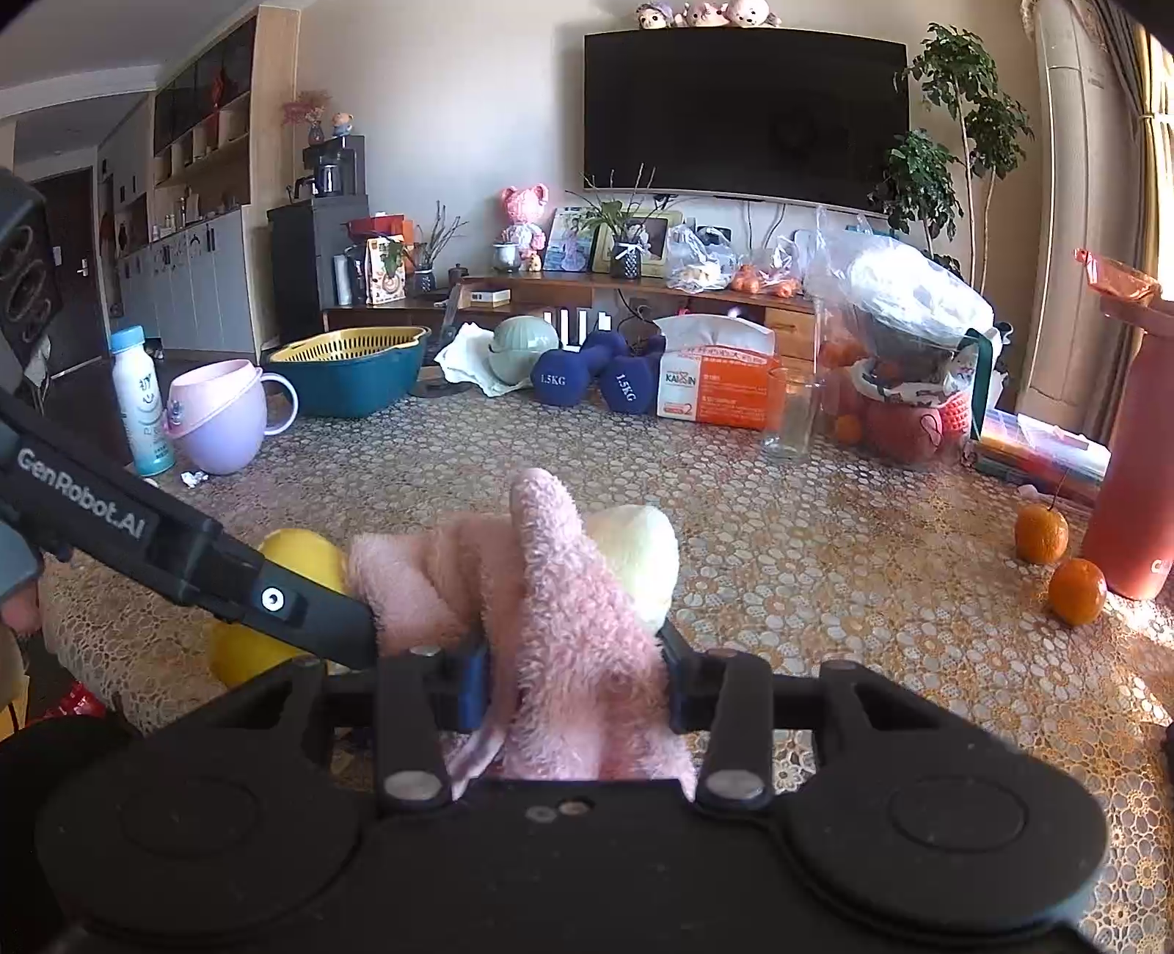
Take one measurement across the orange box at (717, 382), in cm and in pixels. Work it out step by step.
True size ≈ 8.1 cm
Endpoints: (712, 424), (723, 347)
Size in the image = sqrt((723 - 712)^2 + (424 - 347)^2) = 78 px
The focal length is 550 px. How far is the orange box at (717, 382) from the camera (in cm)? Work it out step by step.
Depth = focal length * true size / size in the image = 550 * 8.1 / 78 = 57.1 cm
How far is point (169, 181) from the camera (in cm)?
265.8
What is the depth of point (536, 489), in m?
0.14
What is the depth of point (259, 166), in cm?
225.8
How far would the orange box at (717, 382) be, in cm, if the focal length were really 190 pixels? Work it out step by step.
Depth = focal length * true size / size in the image = 190 * 8.1 / 78 = 19.7 cm
